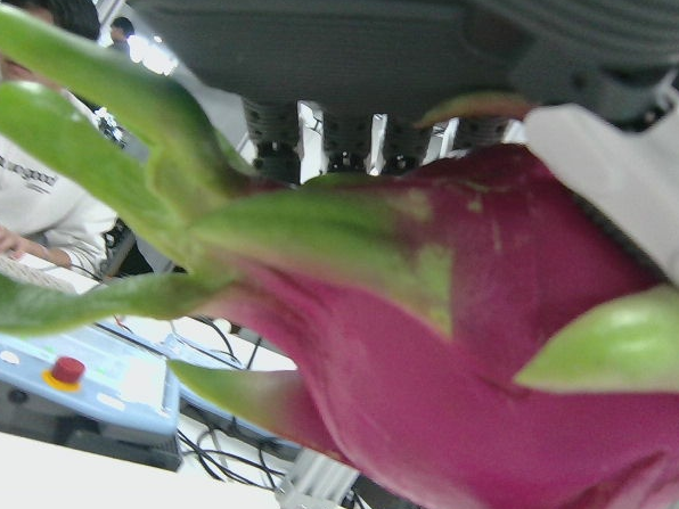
### Point to the fruit. Don't guess: give none if it isn't shown.
x=498, y=353

